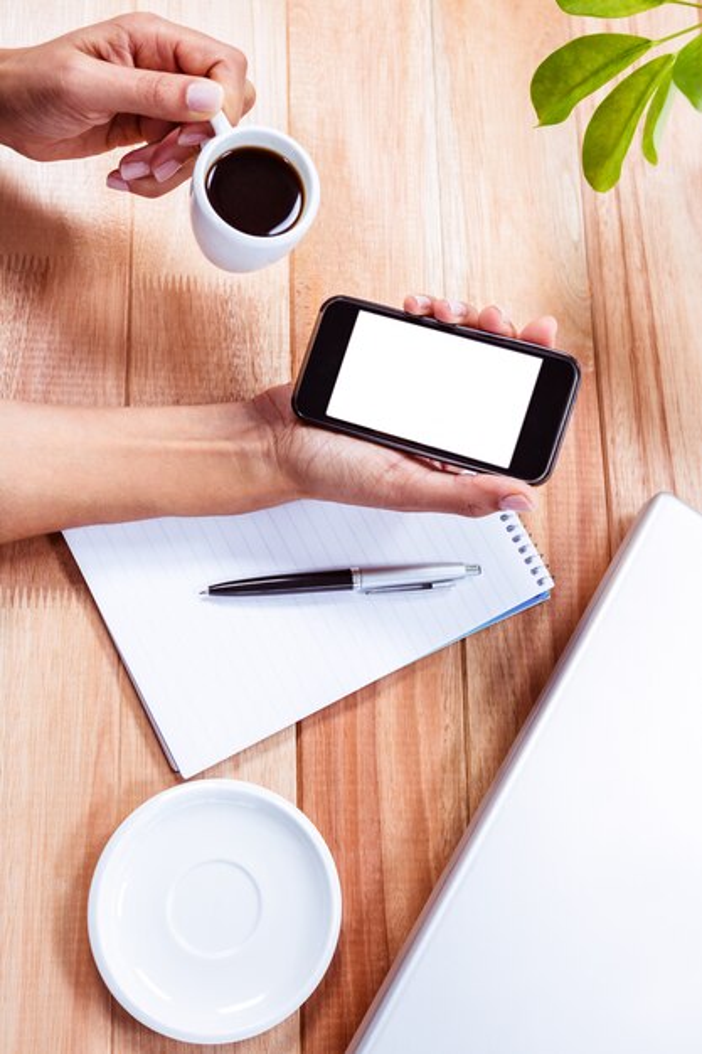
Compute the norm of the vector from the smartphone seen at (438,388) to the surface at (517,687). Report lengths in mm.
154mm
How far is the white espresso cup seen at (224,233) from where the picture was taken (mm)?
633mm
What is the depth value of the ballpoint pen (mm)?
698mm
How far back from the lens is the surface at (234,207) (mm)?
652mm
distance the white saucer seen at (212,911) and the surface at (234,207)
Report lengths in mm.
310mm
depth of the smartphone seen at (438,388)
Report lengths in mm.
660mm
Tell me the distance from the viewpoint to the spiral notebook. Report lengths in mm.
696mm
